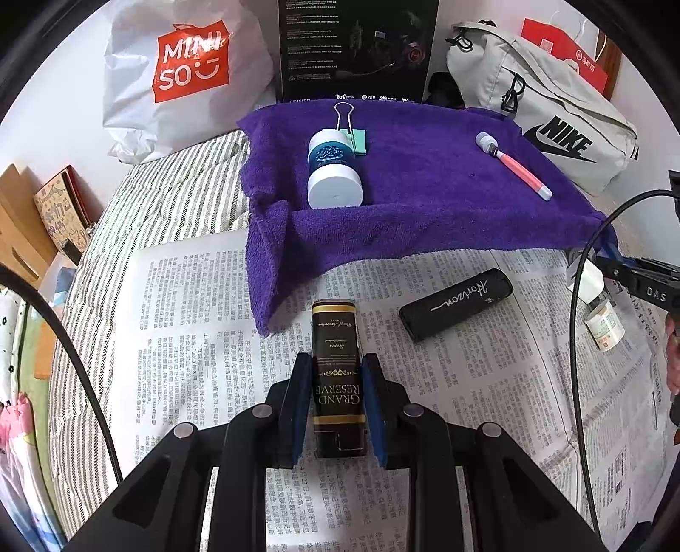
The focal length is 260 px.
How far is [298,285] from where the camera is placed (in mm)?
148

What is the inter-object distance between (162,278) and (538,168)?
40.4 cm

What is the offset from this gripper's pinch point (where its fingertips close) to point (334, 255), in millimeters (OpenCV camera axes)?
(0, -57, 17)

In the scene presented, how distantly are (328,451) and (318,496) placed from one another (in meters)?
0.024

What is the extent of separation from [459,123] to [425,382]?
319mm

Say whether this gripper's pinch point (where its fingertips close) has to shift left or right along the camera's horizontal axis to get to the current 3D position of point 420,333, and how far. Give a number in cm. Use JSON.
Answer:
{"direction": "right", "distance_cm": 4.4}

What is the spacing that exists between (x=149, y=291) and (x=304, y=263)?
108 mm

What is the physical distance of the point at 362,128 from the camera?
24.9cm

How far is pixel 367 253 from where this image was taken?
0.155 metres

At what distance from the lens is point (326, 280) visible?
0.498 ft

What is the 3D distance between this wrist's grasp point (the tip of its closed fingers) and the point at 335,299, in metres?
0.033

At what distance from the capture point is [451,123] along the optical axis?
10.05 inches

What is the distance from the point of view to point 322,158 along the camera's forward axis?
157 mm

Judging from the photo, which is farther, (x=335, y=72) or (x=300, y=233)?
(x=335, y=72)

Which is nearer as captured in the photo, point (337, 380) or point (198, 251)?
point (337, 380)

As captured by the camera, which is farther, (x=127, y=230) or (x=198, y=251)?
(x=127, y=230)

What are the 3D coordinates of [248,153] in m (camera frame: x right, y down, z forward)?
(-0.092, -0.149, 0.235)

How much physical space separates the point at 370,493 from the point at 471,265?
15.1 centimetres

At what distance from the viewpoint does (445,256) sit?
0.164 metres

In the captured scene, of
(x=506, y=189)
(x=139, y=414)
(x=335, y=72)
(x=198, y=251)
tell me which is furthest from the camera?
(x=335, y=72)

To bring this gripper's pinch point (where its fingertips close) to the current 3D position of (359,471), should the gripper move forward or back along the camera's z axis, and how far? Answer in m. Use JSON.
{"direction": "back", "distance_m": 0.032}

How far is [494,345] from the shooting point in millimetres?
131

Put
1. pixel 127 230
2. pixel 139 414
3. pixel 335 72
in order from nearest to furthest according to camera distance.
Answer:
pixel 139 414, pixel 127 230, pixel 335 72

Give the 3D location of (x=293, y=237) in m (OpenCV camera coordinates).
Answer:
(-0.020, -0.028, 0.125)

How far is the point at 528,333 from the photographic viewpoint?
0.439 feet

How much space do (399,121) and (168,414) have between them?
346mm

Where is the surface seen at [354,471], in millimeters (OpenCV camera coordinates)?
(8, 80, 98)
